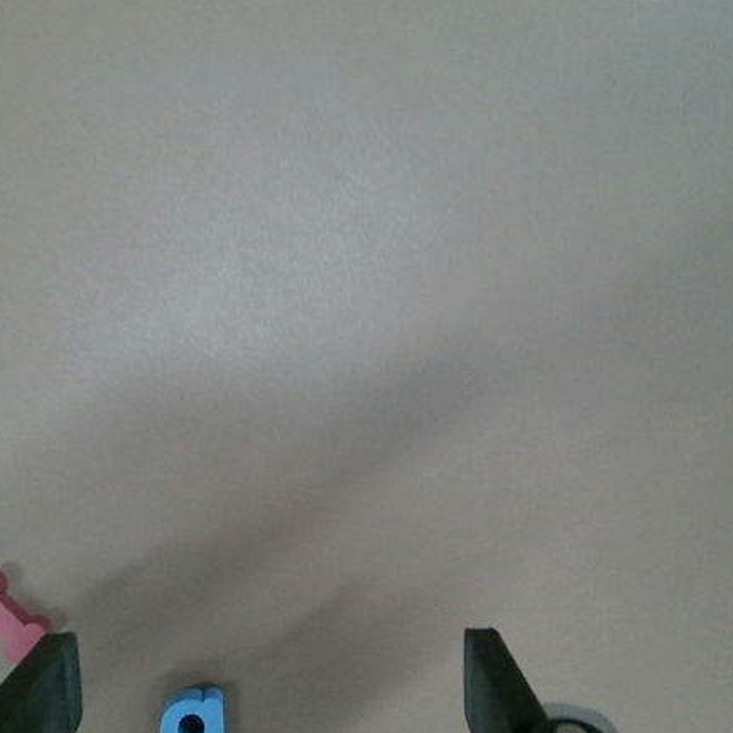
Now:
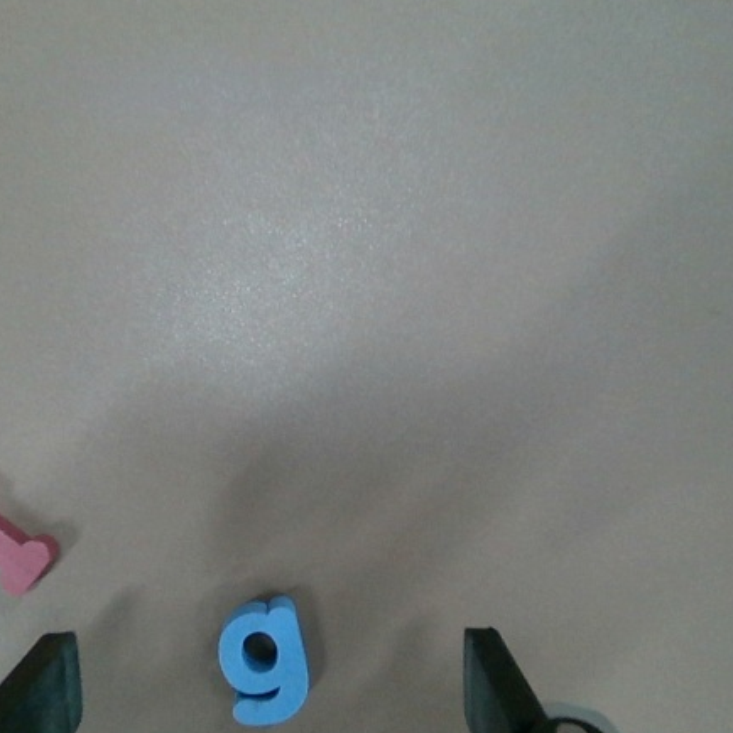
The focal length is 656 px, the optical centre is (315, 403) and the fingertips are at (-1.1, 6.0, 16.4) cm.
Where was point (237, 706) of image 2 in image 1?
out of view
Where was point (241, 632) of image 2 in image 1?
[179, 713]
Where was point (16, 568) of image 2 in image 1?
[16, 642]
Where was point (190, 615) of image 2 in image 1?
[143, 690]
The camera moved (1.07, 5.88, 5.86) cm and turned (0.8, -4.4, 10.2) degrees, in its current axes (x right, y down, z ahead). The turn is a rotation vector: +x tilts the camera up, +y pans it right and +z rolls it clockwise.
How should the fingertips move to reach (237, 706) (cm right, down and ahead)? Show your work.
In image 1: out of view, so can't triangulate
Estimated depth ≈ 18.2 cm
Right of the camera = (x - centre x) * depth / focal length = (237 - 315) * 18.2 / 656 = -2.2 cm
Down from the camera = (y - centre y) * depth / focal length = (706 - 403) * 18.2 / 656 = 8.4 cm
From the fingertips = (right, down, depth) - fingertips = (-2.2, 8.4, 18.2) - (-1.1, 6.0, 16.4) = (-1.1, 2.4, 1.8) cm
Would closing now pinch that exact spot? no
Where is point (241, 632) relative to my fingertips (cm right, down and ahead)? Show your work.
In image 1: (179, 713)
Lens distortion: small
With the camera's turn undone = (179, 713) rotated by (-0.8, 4.4, -10.2) degrees = (287, 736)
Shift in y = 736 - 632 = 104 px
Pixels from centre = 736 - 403 = 333 px
Depth = (focal length * move down - pixels from centre * move ahead) / shift = (656 * 5.88 - 333 * 5.86) / 104 = (3857.28 - 1951.38) / 104 = 1905.9 / 104 = 18.3 cm
Right of the camera = (x - centre x) * depth / focal length = (241 - 315) * 18.3 / 656 = -2.1 cm
Down from the camera = (y - centre y) * depth / focal length = (632 - 403) * 18.3 / 656 = 6.4 cm
From the fingertips = (right, down, depth) - fingertips = (-2.1, 6.4, 18.3) - (-1.1, 6.0, 16.4) = (-1.0, 0.4, 1.9) cm
Would closing now pinch that exact spot? no
